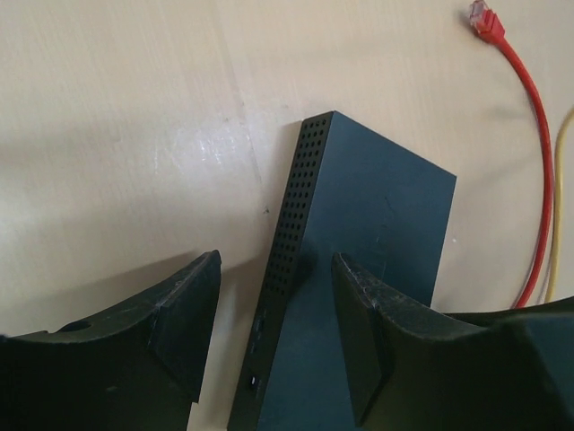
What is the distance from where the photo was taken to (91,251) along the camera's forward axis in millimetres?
134

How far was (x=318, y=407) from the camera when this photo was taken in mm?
167

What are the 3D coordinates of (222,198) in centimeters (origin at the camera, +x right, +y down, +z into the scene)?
(-3.0, -1.0, 15.9)

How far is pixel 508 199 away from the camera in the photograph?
0.286 meters

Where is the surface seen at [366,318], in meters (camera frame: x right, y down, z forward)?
(0.019, 0.025, 0.089)

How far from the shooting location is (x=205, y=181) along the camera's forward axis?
0.155m

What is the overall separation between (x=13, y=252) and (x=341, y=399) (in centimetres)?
15.4

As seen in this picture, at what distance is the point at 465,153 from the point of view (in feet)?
0.827

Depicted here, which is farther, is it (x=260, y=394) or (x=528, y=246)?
(x=528, y=246)

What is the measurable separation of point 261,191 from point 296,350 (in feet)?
0.246

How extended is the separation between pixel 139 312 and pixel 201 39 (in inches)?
4.68

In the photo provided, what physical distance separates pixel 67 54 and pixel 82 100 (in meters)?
0.016

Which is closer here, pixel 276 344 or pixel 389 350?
pixel 389 350

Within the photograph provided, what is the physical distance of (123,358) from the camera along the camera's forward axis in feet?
0.219

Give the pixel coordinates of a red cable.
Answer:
[547,165]

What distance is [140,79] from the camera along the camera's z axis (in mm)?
138

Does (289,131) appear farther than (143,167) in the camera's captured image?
Yes

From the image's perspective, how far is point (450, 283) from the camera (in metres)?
0.253
